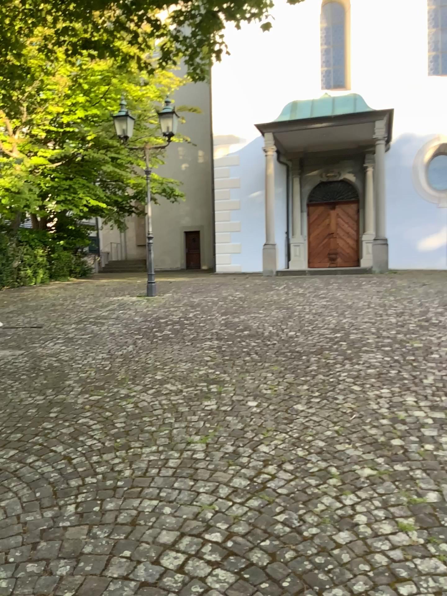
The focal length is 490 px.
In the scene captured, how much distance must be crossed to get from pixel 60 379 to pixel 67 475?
6.21 ft

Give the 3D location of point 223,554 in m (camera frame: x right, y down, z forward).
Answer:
(0.00, 1.01, 1.89)

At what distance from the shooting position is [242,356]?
4.93 meters

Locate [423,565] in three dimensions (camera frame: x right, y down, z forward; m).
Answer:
(0.73, 0.99, 1.78)

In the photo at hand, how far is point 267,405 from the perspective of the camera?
348 centimetres

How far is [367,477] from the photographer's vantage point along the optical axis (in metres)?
2.40

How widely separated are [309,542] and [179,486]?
2.40 feet

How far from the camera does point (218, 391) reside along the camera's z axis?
151 inches

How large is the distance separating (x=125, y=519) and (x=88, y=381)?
2.23 m

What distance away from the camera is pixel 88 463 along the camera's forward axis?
8.89 feet

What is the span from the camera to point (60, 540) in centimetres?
203

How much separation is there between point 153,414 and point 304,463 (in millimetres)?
1235

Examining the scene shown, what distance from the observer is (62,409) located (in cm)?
359

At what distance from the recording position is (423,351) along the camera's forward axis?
14.7 ft

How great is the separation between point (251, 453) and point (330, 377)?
1513 mm

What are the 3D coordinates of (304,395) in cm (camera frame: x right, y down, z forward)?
(60, 76, 362)

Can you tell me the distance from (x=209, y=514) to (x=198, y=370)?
2.34m

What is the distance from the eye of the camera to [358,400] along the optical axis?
11.3ft
